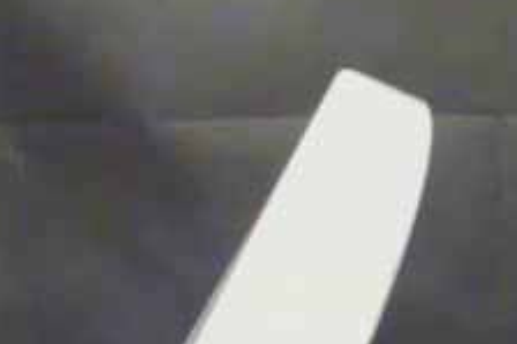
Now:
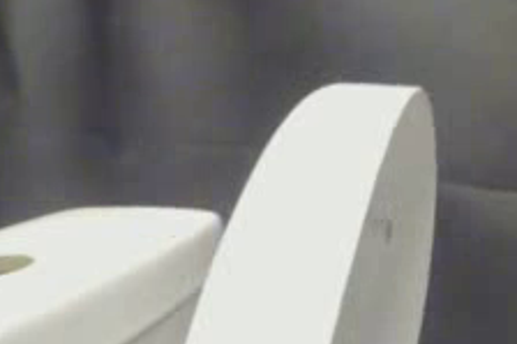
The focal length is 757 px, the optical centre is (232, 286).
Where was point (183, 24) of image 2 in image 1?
out of view
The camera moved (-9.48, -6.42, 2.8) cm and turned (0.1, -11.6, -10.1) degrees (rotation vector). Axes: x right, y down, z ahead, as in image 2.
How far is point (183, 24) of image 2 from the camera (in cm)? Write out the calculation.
Same point in image 1: out of view, so can't triangulate
Depth ≈ 77.7 cm
